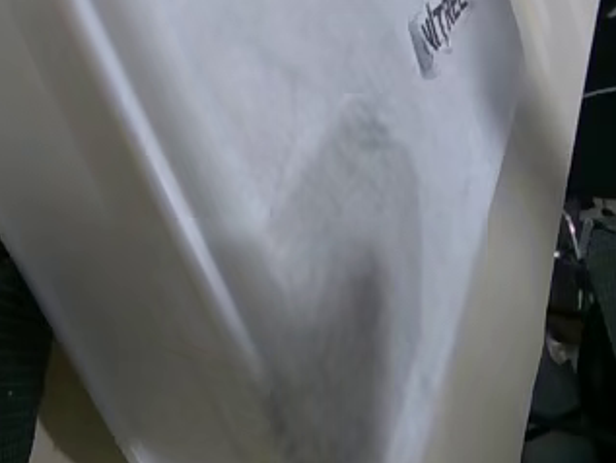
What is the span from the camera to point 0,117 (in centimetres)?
7.0

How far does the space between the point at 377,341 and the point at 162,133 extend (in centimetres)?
4.1

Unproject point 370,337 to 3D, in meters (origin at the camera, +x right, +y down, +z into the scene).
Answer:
(0.007, 0.012, 0.092)

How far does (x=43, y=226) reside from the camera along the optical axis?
7.4 centimetres

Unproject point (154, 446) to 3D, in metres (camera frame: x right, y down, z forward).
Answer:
(-0.017, 0.023, 0.084)

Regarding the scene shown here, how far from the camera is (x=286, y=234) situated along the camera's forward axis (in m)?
0.079

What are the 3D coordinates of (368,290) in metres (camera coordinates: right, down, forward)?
(0.007, 0.007, 0.095)

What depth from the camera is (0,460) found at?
0.250ft

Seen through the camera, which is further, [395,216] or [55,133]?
[395,216]

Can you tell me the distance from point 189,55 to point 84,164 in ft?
0.046

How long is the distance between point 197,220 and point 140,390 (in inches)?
0.87

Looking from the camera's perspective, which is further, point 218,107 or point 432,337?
point 432,337

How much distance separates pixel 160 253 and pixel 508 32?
0.150 m

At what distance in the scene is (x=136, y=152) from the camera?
6.7 centimetres

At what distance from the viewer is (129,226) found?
70 mm

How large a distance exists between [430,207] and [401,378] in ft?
0.104

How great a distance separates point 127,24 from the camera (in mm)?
65

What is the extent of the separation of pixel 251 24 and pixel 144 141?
0.080 ft

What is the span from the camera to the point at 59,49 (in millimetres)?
65

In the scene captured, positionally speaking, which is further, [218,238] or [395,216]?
[395,216]

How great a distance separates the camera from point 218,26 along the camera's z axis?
0.254 feet
